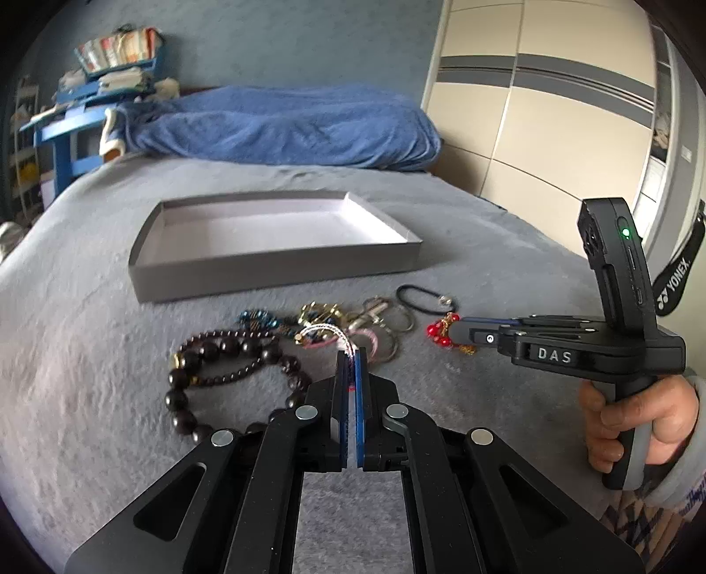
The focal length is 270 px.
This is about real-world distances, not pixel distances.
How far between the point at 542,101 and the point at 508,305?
56.28 inches

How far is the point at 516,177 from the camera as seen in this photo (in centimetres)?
118.5

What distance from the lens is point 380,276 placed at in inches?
11.20

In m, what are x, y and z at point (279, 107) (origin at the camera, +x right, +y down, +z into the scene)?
(-0.307, -0.767, 0.918)

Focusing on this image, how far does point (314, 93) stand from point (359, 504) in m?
1.377

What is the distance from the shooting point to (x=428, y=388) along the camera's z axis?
0.554ft

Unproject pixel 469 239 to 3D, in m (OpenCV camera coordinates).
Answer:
(0.212, -0.096, 0.459)

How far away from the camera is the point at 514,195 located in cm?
122.4

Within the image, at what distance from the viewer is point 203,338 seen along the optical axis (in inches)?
6.55

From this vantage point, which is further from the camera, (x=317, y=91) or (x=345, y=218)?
(x=317, y=91)

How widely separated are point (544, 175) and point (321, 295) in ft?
4.570

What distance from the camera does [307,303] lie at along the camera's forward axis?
0.225 meters

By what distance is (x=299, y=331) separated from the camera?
0.190 meters

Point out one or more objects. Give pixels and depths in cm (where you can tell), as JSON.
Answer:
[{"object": "grey tray", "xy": [274, 276], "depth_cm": 22.4}, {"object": "grey fleecy bed cover", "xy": [508, 247], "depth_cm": 47.0}, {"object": "white braided cord", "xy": [340, 337]}, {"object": "dark bead strands", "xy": [230, 358]}]

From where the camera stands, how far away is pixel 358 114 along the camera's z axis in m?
0.942

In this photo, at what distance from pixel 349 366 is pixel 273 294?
0.135m

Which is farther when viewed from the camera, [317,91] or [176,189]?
[317,91]

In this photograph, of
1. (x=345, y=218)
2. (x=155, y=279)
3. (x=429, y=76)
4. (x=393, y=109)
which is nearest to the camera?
(x=155, y=279)
